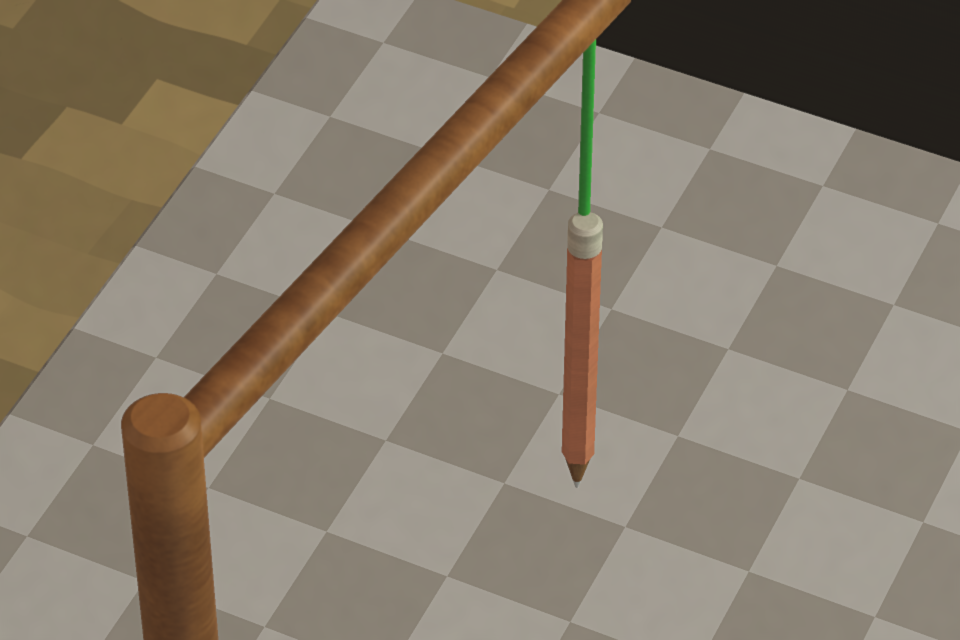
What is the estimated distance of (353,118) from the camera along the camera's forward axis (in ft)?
4.356

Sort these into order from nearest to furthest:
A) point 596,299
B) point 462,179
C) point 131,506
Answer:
point 131,506 → point 462,179 → point 596,299

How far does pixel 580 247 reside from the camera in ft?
2.685

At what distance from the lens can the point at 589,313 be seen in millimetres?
834

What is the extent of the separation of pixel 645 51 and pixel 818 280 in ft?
1.488

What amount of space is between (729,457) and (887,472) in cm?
5.2

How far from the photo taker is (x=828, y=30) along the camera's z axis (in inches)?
65.00

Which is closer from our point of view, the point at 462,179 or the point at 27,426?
the point at 462,179

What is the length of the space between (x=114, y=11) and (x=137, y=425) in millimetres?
2003

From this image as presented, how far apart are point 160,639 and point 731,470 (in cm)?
51.3

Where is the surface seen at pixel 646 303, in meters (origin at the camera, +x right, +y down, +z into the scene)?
(0.057, -0.006, 1.266)

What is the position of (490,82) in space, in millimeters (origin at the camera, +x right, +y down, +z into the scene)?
(2, -49, 753)

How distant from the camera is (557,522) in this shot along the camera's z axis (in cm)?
119.9

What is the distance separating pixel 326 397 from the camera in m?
1.236

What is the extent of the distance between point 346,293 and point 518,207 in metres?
0.581

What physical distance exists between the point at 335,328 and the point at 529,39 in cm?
50.3

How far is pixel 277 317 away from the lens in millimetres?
710

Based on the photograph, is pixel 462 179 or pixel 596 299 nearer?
pixel 462 179

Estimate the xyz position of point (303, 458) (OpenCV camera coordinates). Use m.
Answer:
(-0.058, 0.046, 1.217)

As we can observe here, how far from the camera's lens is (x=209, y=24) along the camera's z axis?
8.698 ft

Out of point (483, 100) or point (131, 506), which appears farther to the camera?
point (483, 100)

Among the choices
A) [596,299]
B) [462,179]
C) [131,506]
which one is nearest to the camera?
[131,506]

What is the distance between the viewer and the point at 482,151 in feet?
2.445
